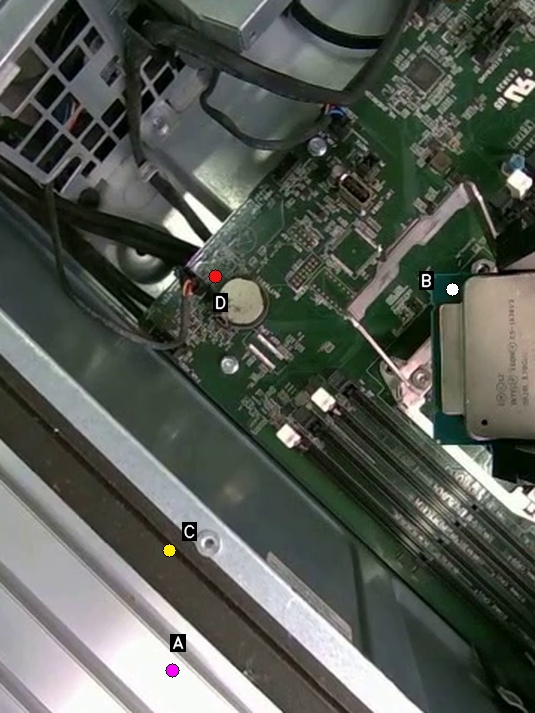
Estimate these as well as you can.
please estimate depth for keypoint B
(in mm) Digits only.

158

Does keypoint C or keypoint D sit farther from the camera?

keypoint D

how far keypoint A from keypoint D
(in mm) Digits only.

189

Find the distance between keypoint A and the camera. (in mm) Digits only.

273

